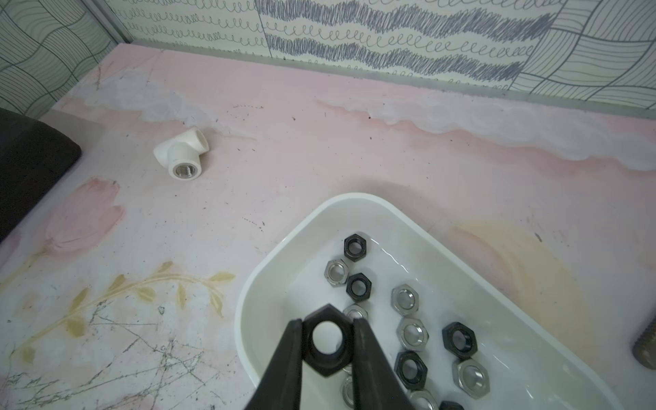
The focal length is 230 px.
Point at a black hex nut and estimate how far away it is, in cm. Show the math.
Position in the image: (470, 347)
Edges: (451, 352), (468, 327)
Size in pixels = √((468 − 451)² + (352 − 327)²) = 30 px
Real size ≈ 2.5 cm
Depth = focal length × real size / size in pixels = 230 × 2.5 / 30 = 19.2 cm
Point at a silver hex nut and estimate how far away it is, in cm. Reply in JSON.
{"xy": [336, 272], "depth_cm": 24.5}
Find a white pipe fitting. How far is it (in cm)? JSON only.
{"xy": [178, 152], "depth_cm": 31.0}
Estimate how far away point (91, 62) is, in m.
0.525
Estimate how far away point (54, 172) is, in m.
0.342
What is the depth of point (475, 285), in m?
0.174
